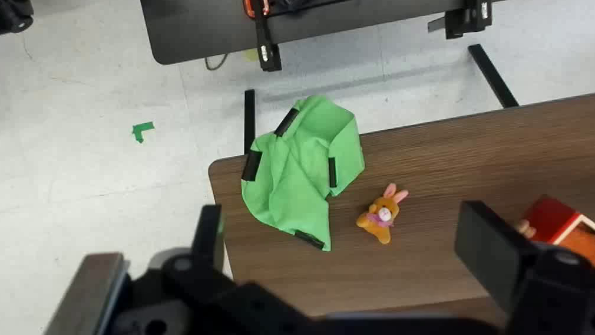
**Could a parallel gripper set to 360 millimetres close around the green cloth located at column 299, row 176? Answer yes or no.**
yes

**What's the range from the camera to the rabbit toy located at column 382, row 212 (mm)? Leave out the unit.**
646

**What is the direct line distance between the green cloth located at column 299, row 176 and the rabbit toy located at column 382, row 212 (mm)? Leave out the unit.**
134

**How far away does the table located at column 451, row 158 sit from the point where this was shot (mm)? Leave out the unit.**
643

